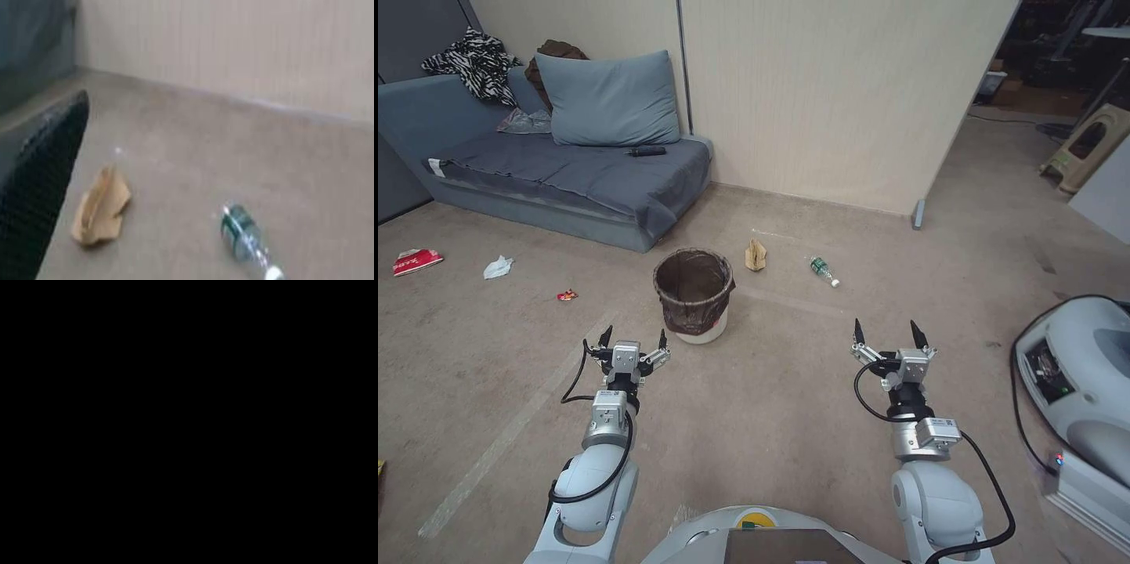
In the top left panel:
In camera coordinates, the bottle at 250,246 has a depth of 72.4cm.
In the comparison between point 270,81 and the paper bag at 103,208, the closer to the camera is the paper bag at 103,208.
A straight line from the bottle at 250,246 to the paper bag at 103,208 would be 30.1cm long.
